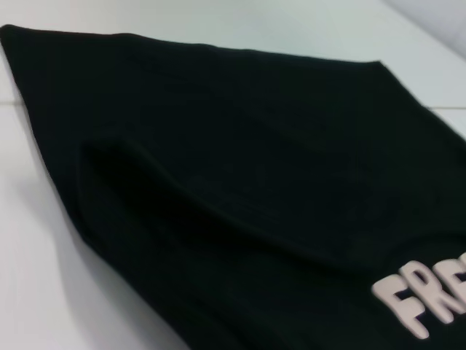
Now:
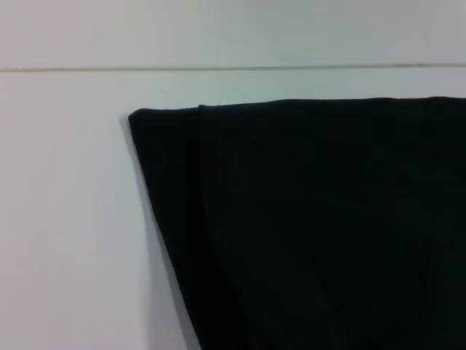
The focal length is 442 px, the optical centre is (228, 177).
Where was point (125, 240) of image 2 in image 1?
[12, 243]
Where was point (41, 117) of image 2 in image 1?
out of view
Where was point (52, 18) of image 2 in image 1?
out of view
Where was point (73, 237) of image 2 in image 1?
out of view
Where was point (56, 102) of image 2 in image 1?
out of view
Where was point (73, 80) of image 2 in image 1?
out of view
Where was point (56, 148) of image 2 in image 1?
out of view
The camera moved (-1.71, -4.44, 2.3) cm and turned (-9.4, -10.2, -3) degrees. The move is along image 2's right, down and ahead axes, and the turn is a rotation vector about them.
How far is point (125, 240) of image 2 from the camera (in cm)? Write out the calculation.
Same point in image 1: (12, 243)
Lens distortion: small
Without the rotation = (12, 243) rotated by (9.4, 10.2, 3) degrees = (103, 159)
Parallax in y = 159 - 240 = -81 px
Pixels from centre = 159 - 177 = -18 px
Depth = (focal length * move down - pixels from centre * move ahead) / parallax = (442 * (-4.44) - (-18) * 2.3) / (-81) = (-1962.48 - (-41.4)) / (-81) = -1921.08 / (-81) = 23.7 cm
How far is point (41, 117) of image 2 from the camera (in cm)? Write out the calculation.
Same point in image 1: out of view, so can't triangulate
Estimated depth ~ 27.1 cm
